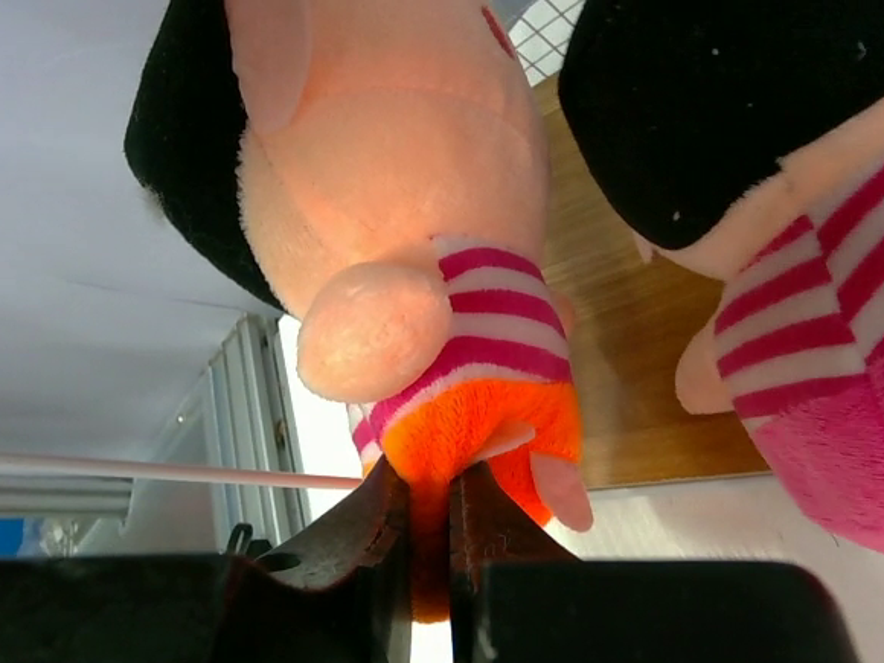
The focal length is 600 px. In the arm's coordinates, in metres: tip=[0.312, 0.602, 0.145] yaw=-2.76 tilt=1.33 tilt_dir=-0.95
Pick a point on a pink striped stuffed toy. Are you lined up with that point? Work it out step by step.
Pink striped stuffed toy: at (765, 144)
Where the gripper would land if lowered vertically: (642, 491)
Gap right in the picture: about 0.085 m
Gap up in the picture: about 0.043 m
Picture right, in the arm's axes = (cos(yaw), sin(yaw)) = (cos(-2.76), sin(-2.76)) = (-0.928, -0.372)
Picture up, in the arm's axes = (-sin(yaw), cos(yaw)) = (0.372, -0.928)
Move = gap right * picture right + gap up * picture up = 0.085 * (-0.928, -0.372) + 0.043 * (0.372, -0.928) = (-0.063, -0.072) m
New position = tip + move = (0.312, 0.602) + (-0.063, -0.072) = (0.249, 0.530) m
Distance to move = sqrt((-0.063)^2 + (-0.072)^2) = 0.096 m
Lined up (within 0.02 m)? 0.096 >= 0.02, so no
